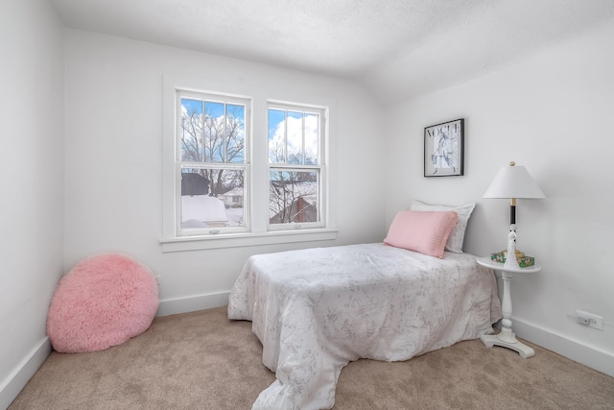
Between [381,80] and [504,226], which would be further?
[381,80]

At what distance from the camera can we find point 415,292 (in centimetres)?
206

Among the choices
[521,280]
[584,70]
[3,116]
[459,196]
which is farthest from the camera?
[459,196]

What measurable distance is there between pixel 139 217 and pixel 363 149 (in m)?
2.55

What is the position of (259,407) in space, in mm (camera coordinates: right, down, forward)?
(-239, 1020, 1467)

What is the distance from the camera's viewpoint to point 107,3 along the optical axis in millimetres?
2098

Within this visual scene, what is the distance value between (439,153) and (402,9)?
1439 mm

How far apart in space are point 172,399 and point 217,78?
2.65m

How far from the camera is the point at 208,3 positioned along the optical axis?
210cm

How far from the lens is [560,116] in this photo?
82.7 inches

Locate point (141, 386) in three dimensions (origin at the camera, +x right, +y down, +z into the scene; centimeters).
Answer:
(-97, 106, 171)

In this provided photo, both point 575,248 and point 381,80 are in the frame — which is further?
point 381,80

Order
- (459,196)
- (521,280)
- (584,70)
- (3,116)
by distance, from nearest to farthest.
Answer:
(3,116) → (584,70) → (521,280) → (459,196)

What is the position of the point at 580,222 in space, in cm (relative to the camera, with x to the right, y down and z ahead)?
(189, 12, 201)

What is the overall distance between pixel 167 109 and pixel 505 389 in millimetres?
3268

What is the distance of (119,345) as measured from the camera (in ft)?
7.09

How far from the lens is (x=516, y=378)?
1.79m

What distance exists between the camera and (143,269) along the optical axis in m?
2.50

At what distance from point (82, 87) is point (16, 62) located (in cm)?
81

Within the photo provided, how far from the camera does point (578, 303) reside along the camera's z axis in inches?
79.7

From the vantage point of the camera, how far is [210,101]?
2.93 m

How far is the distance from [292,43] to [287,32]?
19 cm
